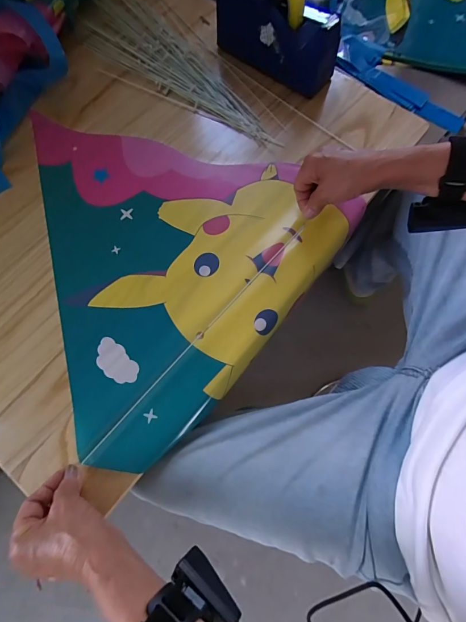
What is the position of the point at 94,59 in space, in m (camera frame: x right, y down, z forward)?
(-0.240, -0.435, 0.567)

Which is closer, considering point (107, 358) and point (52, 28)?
point (107, 358)

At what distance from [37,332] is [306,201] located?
40.3cm

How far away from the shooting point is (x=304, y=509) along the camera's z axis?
35.9 centimetres

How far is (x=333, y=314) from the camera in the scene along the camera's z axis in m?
0.95

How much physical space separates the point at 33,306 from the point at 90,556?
0.31 meters

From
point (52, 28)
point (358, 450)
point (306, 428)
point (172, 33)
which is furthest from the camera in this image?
point (172, 33)

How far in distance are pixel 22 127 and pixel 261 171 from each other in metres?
0.40

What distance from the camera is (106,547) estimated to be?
0.951 feet

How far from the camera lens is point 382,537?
0.34 metres

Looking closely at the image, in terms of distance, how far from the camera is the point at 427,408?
31.3cm

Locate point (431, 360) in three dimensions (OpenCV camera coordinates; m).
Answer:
(0.251, 0.062, 0.408)

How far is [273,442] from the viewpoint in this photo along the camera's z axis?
40.9 centimetres

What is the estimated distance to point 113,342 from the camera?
43.5 centimetres

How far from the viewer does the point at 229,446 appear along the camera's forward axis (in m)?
0.41

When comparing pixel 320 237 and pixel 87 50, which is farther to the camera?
pixel 87 50

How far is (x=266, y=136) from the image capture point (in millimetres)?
512

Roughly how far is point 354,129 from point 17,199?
52.9 cm

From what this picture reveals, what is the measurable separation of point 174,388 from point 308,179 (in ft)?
1.03

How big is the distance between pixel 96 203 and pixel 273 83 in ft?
1.16

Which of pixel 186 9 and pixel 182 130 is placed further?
pixel 186 9

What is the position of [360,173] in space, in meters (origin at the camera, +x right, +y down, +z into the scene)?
(0.139, -0.151, 0.356)

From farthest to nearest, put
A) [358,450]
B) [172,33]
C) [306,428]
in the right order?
[172,33] > [306,428] > [358,450]
